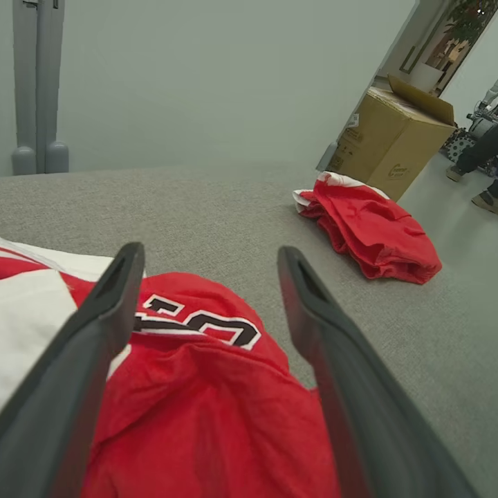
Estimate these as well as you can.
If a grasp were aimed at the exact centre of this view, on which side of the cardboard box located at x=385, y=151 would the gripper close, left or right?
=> left
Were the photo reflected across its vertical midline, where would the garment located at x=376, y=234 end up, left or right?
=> left
